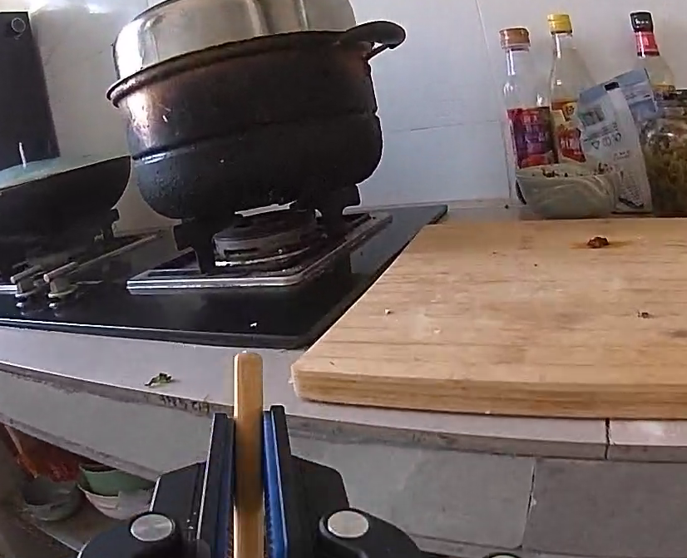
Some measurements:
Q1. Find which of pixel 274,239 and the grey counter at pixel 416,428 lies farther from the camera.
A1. Pixel 274,239.

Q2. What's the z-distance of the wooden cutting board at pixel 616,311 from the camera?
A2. Approximately 0.264m.

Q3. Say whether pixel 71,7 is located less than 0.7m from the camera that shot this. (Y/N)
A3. N.

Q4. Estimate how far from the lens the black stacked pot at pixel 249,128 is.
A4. Approximately 0.422m.

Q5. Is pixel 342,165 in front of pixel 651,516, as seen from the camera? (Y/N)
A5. N.

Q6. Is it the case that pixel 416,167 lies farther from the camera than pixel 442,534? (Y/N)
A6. Y.

